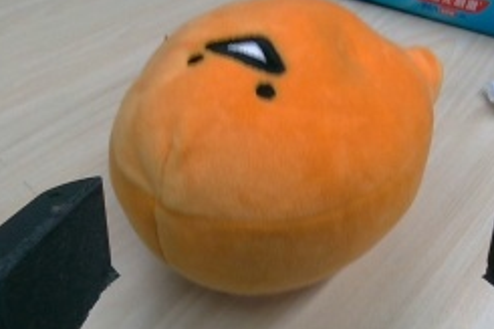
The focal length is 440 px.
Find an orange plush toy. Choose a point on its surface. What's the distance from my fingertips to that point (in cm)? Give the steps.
Where the fingertips would meet: at (297, 196), depth ≈ 11.4 cm
Orange plush toy: at (273, 128), depth ≈ 12.7 cm
Forward = object depth - fingertip depth = 12.7 - 11.4 = 1.3 cm
Right of the fingertips ≈ -0.6 cm
Down from the fingertips ≈ -1.9 cm
Distance = √(forward² + right² + down²) = √(1.3² + (-0.6)² + (-1.9)²) = 2.4 cm
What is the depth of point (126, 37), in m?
0.338
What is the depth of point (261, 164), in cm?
12.5
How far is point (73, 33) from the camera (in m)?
0.339
